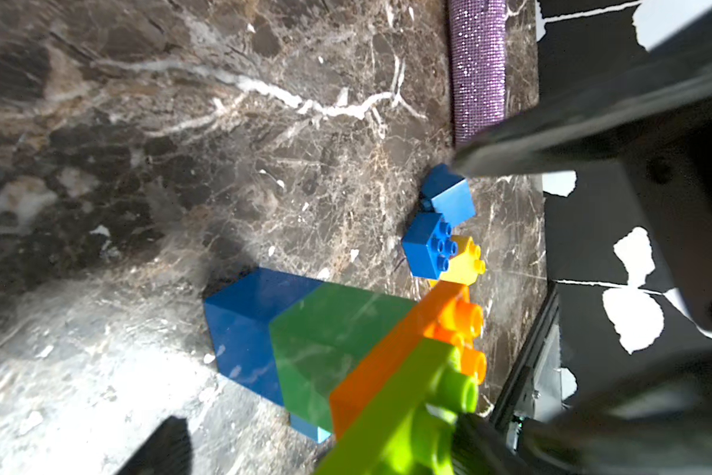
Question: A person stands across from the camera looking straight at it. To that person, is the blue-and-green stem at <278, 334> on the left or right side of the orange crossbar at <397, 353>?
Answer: right

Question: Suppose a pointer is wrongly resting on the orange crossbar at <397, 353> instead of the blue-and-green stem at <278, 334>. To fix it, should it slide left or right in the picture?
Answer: left

